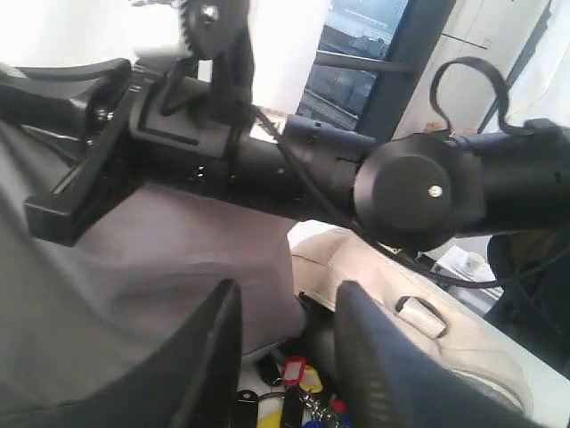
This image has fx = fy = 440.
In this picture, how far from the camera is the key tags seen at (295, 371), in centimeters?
41.2 centimeters
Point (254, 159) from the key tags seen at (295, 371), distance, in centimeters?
25.9 centimeters
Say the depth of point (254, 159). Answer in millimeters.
231 millimeters
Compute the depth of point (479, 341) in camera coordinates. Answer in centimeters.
40.6 centimeters
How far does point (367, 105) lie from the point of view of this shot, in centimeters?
250.2 centimeters
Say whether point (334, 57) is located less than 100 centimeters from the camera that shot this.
no
